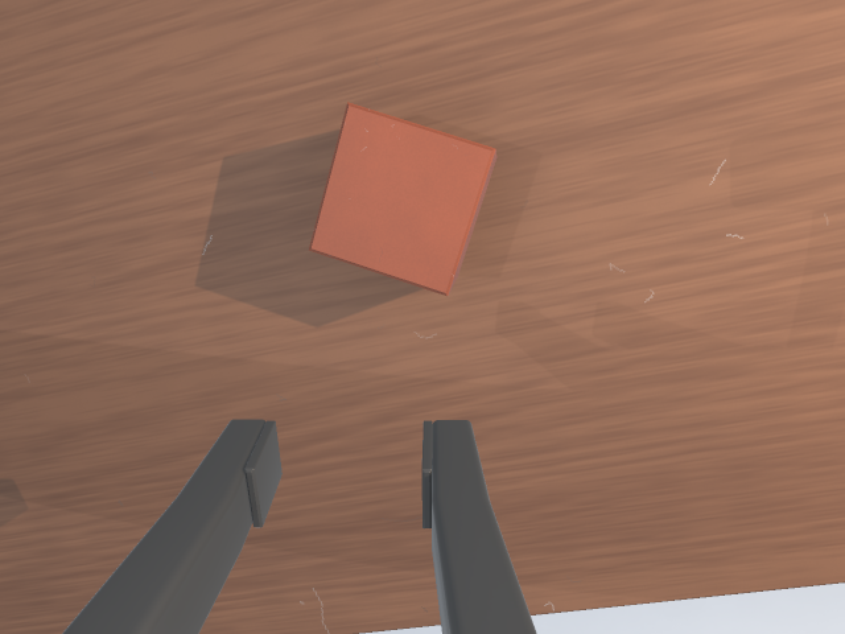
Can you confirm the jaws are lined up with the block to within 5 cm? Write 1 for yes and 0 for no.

1

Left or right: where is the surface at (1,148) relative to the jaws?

Left.

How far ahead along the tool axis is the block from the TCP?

11 cm.

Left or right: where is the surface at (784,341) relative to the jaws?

Right.

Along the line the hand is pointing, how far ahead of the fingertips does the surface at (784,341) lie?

13 cm.

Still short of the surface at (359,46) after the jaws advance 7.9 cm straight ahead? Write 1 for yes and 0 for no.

1

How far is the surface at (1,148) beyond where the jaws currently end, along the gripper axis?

19 cm.

